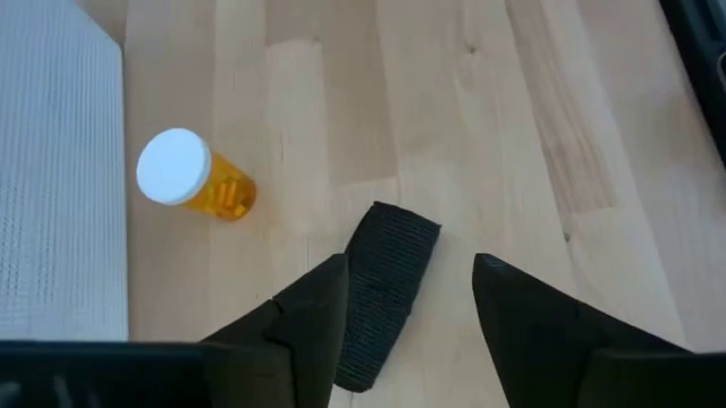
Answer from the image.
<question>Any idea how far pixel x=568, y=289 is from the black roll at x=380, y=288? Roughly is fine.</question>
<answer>11cm.</answer>
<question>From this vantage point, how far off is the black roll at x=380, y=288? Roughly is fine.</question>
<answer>20cm.</answer>
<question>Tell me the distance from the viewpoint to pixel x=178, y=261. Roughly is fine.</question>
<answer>27cm.</answer>
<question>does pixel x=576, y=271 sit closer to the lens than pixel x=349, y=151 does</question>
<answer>Yep.</answer>
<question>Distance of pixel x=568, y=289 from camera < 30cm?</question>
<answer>Yep.</answer>
